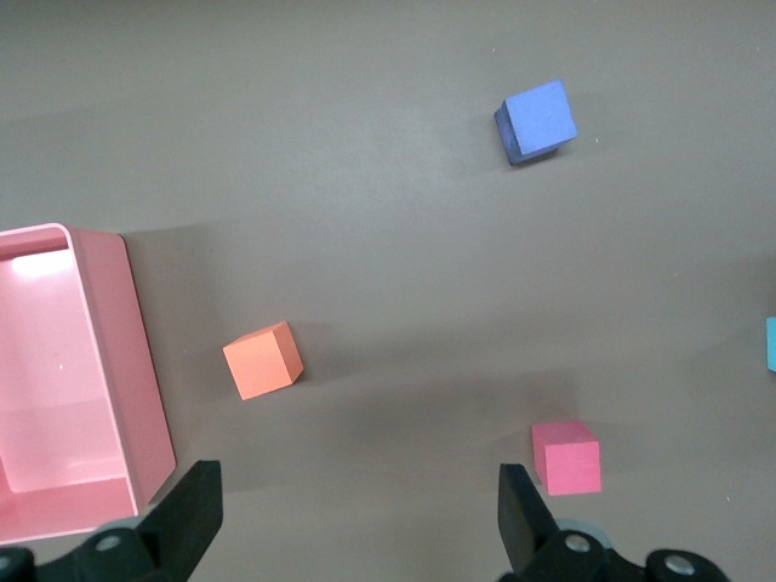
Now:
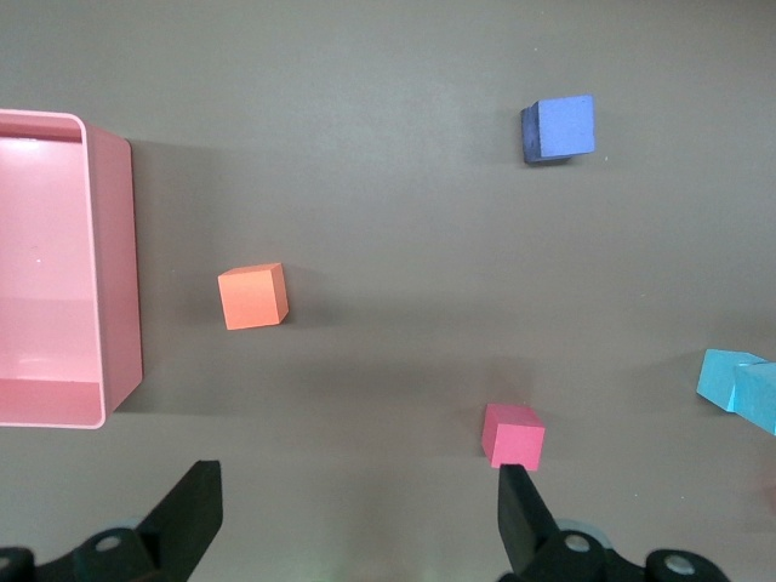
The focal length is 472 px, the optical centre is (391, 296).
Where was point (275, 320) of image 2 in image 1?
[288, 381]
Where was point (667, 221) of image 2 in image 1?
[682, 189]
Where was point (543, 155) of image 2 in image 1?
[524, 153]
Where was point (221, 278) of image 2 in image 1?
[226, 349]
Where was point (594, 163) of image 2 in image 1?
[585, 148]
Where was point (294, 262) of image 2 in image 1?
[299, 318]
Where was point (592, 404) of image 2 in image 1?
[649, 404]
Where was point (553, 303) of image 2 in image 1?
[577, 304]
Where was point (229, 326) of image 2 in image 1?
[244, 396]
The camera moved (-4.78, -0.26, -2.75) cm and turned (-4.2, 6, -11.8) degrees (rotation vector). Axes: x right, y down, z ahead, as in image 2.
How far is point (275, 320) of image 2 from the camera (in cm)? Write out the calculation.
In image 1: (288, 381)
Lens distortion: small
Corrected for the turn = (288, 381) rotated by (4.2, -6, 11.8) degrees = (224, 320)
Disparity in x = 224 - 275 = -51 px
Pixels from centre = 224 - 391 = -167 px
Depth = (focal length * move right - pixels from centre * move ahead) / disparity = (472 * (-4.78) - (-167) * (-2.75)) / (-51) = (-2256.16 - 459.25) / (-51) = -2715.41 / (-51) = 53.2 cm
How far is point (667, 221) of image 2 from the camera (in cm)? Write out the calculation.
In image 1: (682, 189)
Lens distortion: small
Corrected for the turn = (682, 189) rotated by (4.2, -6, 11.8) degrees = (640, 214)
Disparity in x = 640 - 667 = -27 px
Pixels from centre = 640 - 391 = 249 px
Depth = (focal length * move right - pixels from centre * move ahead) / disparity = (472 * (-4.78) - 249 * (-2.75)) / (-27) = (-2256.16 - (-684.75)) / (-27) = -1571.41 / (-27) = 58.2 cm
